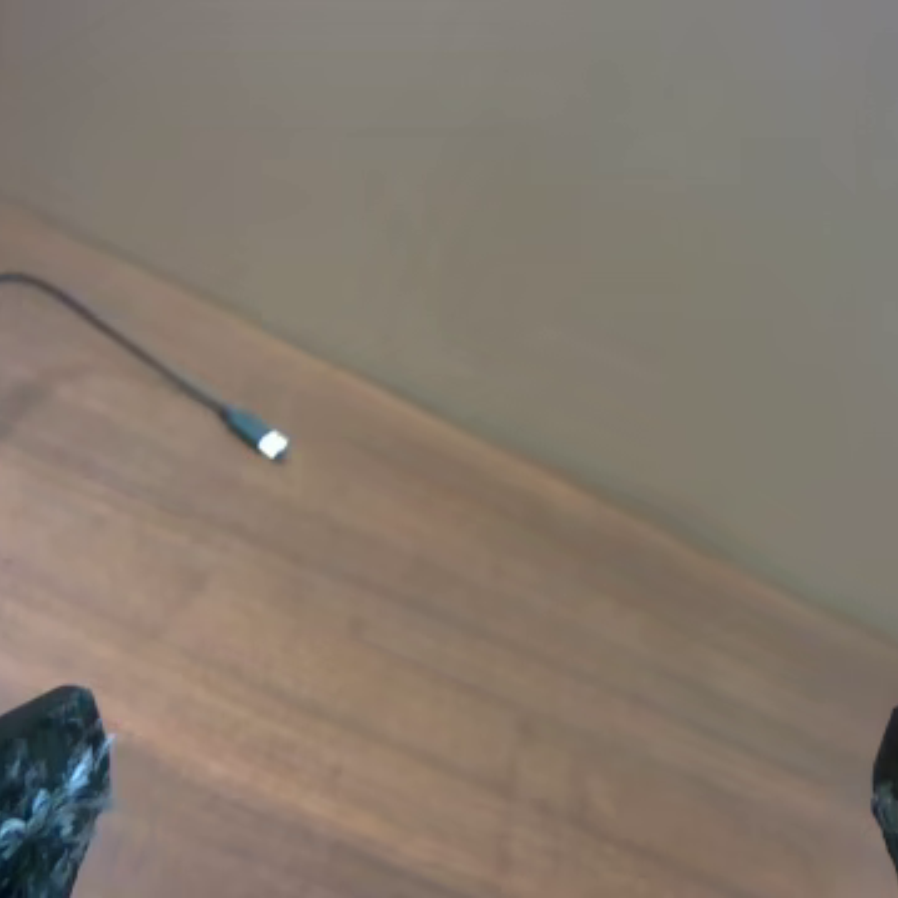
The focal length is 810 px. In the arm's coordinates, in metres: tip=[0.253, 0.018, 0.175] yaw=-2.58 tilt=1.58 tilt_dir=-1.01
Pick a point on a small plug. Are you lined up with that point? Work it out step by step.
Small plug: at (243, 422)
Going straight down, the gripper lands: below the image
Error right in the image ≈ -0.083 m
Error up in the image ≈ 0.377 m
Image right, in the arm's axes = (cos(yaw), sin(yaw)) = (cos(-2.58), sin(-2.58)) = (-0.846, -0.533)
Image up, in the arm's axes = (-sin(yaw), cos(yaw)) = (0.533, -0.846)
Move = error right × image right + error up × image up = -0.083 × (-0.846, -0.533) + 0.377 × (0.533, -0.846) = (0.271, -0.275) m
New position = tip + move = (0.253, 0.018) + (0.271, -0.275) = (0.524, -0.257) m
Distance to move = √(0.271² + (-0.275)²) = 0.386 m
Lined up (within 0.02 m)? 0.386 ≥ 0.02, so no
